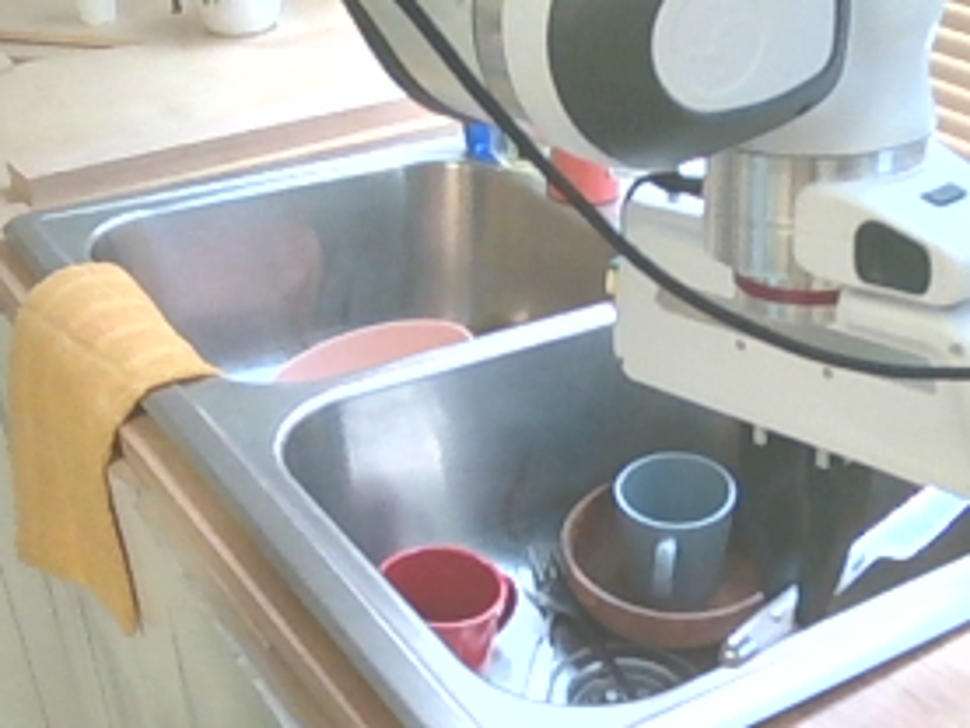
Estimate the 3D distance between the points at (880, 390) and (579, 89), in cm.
18.2
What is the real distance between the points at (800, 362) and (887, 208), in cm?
8.7
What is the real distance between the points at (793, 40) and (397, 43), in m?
0.152
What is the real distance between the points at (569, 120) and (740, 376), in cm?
18.2
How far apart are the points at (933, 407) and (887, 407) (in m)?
0.022
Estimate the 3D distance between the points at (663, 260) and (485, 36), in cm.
17.2
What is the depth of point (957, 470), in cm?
52.7
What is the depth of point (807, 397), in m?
0.573
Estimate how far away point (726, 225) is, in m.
0.534
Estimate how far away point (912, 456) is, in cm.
54.3
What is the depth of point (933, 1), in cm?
48.6
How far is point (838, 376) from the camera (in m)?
0.555
